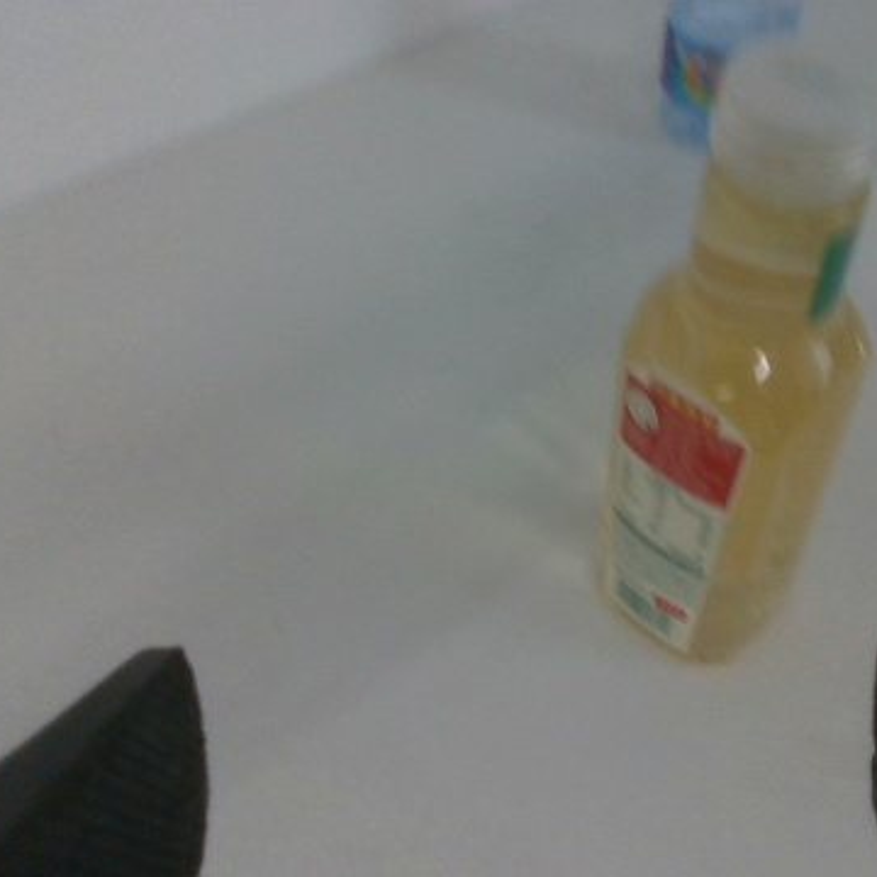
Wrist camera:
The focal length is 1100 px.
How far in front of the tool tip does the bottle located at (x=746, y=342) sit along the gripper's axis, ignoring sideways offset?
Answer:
17.4 cm
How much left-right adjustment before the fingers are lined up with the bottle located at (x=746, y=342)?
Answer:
right 5.7 cm
